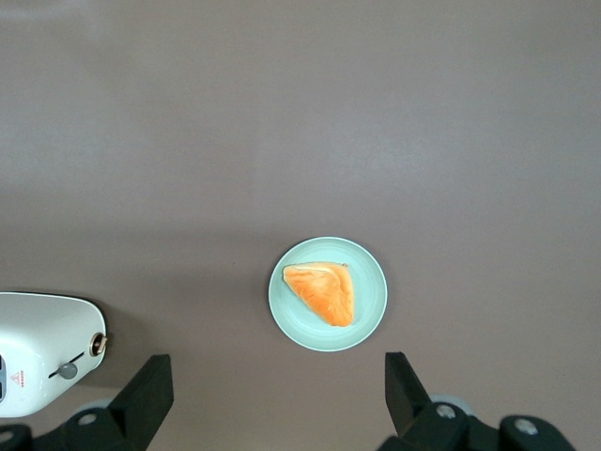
the pale green plate est. width - 0.20 meters
distance from camera to the pale green plate - 0.63 meters
